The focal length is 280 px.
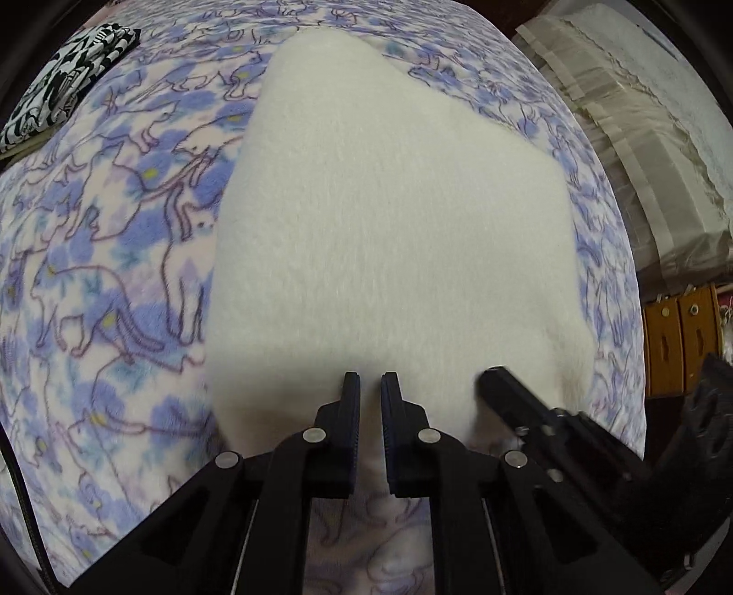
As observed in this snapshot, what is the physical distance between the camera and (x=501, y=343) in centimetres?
16.4

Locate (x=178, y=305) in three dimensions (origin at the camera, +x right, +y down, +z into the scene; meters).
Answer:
(-0.122, -0.003, 0.155)

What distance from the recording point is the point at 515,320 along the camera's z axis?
0.170 meters

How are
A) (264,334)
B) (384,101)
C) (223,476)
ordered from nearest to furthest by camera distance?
(223,476) < (264,334) < (384,101)

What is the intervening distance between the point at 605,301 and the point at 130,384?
20.04 inches

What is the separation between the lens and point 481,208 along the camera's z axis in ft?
0.606

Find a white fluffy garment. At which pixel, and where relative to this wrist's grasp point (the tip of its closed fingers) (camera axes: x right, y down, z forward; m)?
(394, 238), offset (0.017, -0.076, 0.027)

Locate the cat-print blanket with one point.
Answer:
[105,256]

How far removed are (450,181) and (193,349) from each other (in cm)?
21.0

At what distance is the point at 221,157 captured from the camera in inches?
7.17

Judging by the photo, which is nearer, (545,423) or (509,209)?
(545,423)

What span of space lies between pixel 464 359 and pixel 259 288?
0.392ft

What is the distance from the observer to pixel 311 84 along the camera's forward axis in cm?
17.8

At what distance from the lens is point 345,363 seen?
0.448 ft

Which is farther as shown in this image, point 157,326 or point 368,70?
point 368,70

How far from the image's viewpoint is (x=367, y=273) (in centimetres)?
14.9

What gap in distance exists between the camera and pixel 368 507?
160 mm

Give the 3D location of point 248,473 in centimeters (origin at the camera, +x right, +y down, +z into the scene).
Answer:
(-3.1, 4.4, 6.1)

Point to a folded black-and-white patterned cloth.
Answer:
(64,78)

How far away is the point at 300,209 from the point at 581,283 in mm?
319
